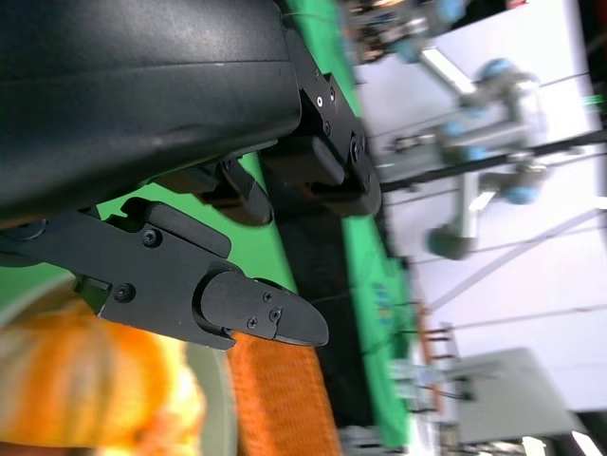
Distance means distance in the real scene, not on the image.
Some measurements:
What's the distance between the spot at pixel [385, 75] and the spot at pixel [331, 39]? Approximately 0.57 metres
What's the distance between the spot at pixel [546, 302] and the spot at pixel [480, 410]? Approximately 0.98 metres
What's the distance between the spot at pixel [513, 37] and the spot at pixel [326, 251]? Approximately 1.39 metres
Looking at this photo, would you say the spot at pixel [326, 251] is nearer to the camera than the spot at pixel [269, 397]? No
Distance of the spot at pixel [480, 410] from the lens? Approximately 1.33 metres
